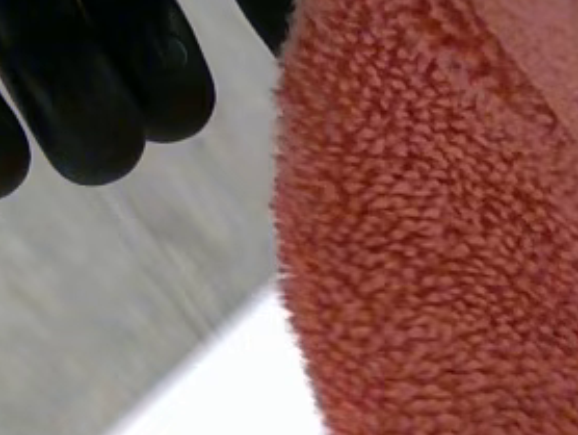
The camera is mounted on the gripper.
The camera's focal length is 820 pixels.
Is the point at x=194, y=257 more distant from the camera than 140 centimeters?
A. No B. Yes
A. No
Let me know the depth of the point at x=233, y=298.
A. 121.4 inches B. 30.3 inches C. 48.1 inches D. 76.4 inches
B. 30.3 inches
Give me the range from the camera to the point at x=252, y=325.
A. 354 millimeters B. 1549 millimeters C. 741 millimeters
C. 741 millimeters
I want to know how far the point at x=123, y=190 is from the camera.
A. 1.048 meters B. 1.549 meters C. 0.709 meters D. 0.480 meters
C. 0.709 meters
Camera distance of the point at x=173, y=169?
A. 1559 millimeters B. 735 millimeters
B. 735 millimeters
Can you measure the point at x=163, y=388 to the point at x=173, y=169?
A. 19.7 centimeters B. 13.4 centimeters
A. 19.7 centimeters
